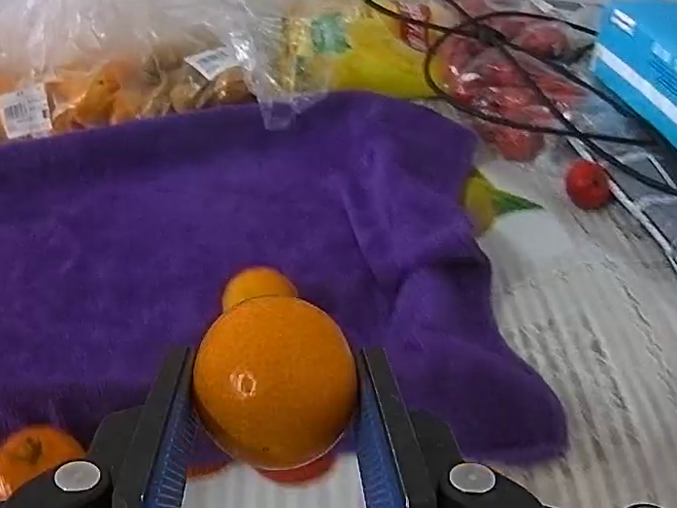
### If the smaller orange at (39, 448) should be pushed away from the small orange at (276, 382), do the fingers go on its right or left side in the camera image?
Right

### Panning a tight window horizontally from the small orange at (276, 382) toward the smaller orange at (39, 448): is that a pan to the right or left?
Left

